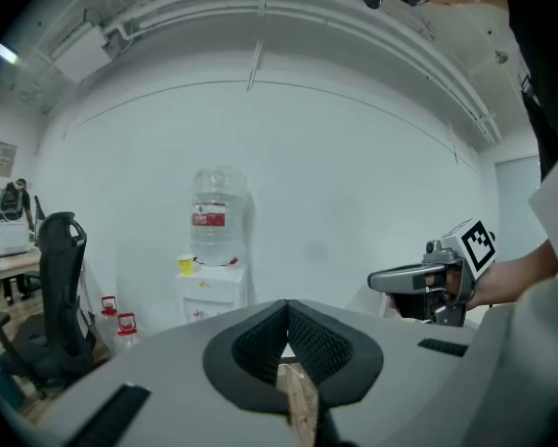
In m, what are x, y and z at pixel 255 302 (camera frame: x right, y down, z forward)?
(-0.153, 0.506, 0.868)

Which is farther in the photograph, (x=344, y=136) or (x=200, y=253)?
(x=344, y=136)

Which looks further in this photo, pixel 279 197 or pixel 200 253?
pixel 279 197

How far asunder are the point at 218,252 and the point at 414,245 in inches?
58.65

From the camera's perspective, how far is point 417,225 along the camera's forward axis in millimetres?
992

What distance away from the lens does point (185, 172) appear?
83.7cm

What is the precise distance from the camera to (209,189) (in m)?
0.614

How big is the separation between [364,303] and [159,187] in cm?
168.4

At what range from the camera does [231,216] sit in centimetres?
65.8

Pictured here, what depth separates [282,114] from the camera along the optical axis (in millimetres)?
889

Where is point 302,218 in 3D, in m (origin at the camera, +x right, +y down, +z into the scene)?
(0.144, -0.031, 0.898)

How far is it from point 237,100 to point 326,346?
127.3cm

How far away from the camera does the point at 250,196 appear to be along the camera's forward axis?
873 mm

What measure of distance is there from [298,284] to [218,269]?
508 mm

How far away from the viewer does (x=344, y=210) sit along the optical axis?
923mm

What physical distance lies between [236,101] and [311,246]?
1134 millimetres

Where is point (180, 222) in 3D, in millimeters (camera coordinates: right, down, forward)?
(-621, -10, 836)

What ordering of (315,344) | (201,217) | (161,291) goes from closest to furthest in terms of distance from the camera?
(315,344)
(201,217)
(161,291)

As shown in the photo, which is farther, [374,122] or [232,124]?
[374,122]

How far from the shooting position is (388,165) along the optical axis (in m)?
0.961

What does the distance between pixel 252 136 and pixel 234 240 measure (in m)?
0.668

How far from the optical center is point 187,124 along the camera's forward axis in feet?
2.731

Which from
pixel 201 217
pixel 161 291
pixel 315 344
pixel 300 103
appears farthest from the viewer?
pixel 300 103
